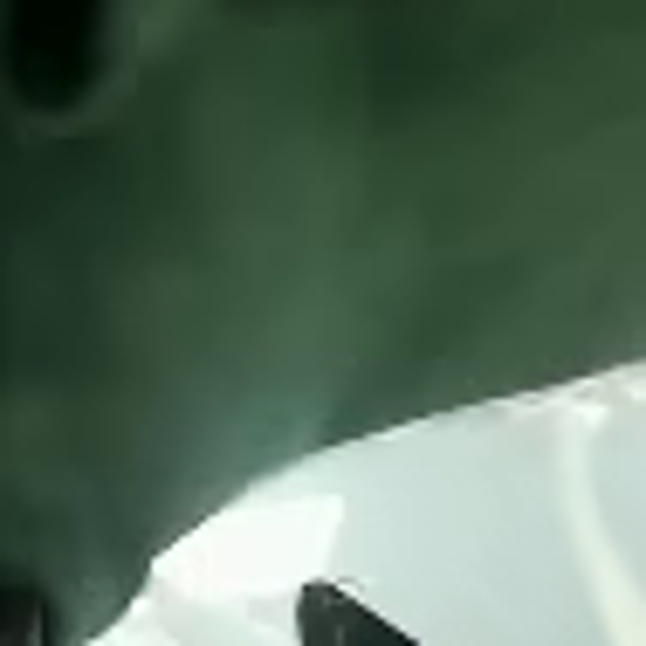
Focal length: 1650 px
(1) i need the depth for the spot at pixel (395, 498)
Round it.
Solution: It's 27cm away.
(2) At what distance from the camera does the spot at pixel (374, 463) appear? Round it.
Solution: Looks like 26cm.
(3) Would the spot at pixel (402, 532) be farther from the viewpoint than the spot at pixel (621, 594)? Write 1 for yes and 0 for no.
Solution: 0
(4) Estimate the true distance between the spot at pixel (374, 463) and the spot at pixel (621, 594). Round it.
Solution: It comes to 9cm.
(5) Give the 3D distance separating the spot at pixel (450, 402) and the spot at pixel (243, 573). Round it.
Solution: Best guess: 4cm.
